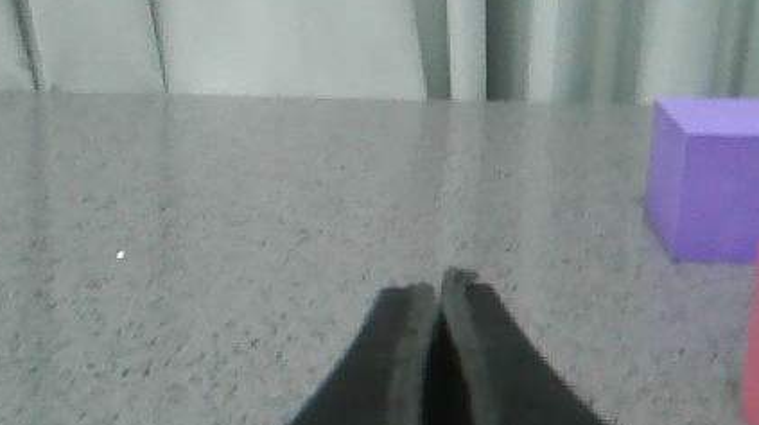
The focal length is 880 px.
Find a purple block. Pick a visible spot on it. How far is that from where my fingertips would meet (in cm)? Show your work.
Where the fingertips would meet: at (430, 394), depth ~ 11.6 cm
Purple block: at (738, 162), depth ~ 38.5 cm
Ahead = object depth - fingertip depth = 38.5 - 11.6 = 26.9 cm
Right of the fingertips ~ 13.3 cm
Down from the fingertips ~ -2.5 cm
Straight-line distance = sqrt(ahead**2 + right**2 + down**2) = sqrt(26.9**2 + 13.3**2 + (-2.5)**2) = 30.1 cm
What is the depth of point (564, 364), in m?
0.317
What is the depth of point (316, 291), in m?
0.367
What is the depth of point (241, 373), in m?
0.309
